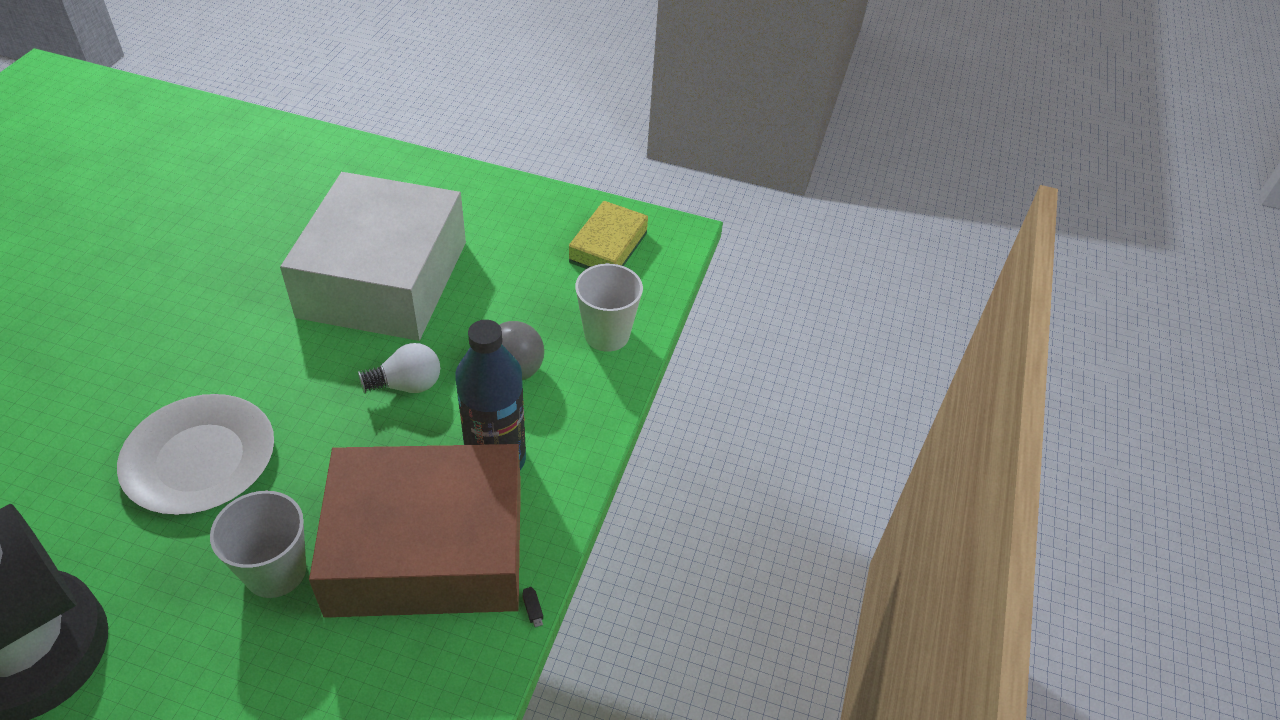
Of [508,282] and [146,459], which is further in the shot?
[508,282]

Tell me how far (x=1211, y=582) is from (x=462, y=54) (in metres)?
2.216

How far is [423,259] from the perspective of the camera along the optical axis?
3.607 ft

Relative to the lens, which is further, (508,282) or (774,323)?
(774,323)

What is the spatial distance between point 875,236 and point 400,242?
1.501 meters

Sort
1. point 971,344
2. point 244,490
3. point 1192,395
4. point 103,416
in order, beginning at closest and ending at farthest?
point 244,490, point 103,416, point 971,344, point 1192,395

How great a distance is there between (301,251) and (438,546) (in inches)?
16.23

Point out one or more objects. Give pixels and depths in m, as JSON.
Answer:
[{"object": "plate", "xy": [195, 454], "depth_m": 1.004}, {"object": "box", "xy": [419, 531], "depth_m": 0.883}]

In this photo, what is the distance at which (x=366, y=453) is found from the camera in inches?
36.85

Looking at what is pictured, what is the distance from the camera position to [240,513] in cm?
89.6

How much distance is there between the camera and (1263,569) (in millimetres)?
1798

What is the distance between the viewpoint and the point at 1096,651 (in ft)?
5.485

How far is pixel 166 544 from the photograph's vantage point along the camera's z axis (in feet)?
3.080

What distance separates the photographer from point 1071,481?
1906mm

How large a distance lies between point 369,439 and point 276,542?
0.146 meters

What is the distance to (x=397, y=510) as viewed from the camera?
0.896 meters

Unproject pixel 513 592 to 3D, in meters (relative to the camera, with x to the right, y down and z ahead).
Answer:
(-0.113, 0.208, 0.885)

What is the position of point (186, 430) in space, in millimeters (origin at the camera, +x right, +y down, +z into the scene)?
(-469, 73, 1023)
